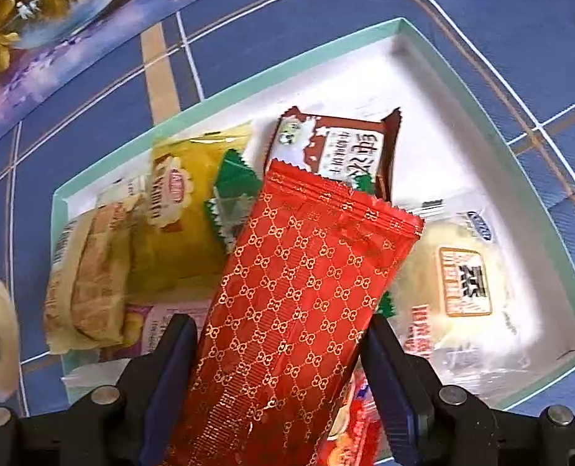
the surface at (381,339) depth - 11 centimeters
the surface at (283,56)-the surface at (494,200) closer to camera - the surface at (494,200)
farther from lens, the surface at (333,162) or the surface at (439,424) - the surface at (333,162)
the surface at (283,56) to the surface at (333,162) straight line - 13 centimeters
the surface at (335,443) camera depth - 14 centimeters
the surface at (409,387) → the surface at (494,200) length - 15 centimeters
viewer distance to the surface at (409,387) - 8 centimeters
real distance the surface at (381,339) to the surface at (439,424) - 3 centimeters
